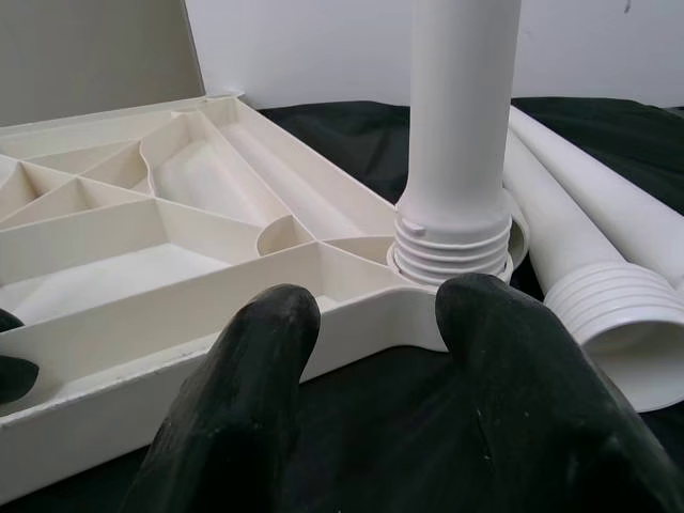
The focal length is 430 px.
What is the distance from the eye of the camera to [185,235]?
26.1 cm

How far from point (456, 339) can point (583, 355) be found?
0.094 ft

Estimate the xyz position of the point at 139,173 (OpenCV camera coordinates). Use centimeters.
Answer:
(-16.7, -6.4, 35.6)

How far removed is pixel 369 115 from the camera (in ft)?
1.63

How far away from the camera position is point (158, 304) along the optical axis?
0.573 feet

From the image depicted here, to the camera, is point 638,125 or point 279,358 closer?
point 279,358

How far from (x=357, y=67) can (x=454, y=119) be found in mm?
413

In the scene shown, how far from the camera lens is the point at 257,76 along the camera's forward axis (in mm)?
549

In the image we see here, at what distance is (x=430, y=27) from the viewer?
0.14 metres

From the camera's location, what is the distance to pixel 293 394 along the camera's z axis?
0.07 metres

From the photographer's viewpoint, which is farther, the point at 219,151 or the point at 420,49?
the point at 219,151

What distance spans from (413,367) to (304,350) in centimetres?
9.8

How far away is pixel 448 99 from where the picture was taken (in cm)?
14.2

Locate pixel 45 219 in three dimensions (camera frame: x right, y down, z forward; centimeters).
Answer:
(-18.7, -2.0, 27.1)

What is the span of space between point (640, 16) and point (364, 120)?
0.976 feet

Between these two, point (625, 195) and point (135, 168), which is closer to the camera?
point (625, 195)

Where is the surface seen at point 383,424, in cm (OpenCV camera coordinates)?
(1.5, 6.1, 15.0)

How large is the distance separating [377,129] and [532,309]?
396 millimetres

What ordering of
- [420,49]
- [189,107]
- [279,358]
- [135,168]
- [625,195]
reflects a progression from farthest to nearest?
[189,107], [135,168], [625,195], [420,49], [279,358]

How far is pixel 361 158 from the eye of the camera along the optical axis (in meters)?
0.36

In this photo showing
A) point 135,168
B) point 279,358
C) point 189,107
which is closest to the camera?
point 279,358

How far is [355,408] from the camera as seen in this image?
0.514ft

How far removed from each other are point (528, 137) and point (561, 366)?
0.32 meters
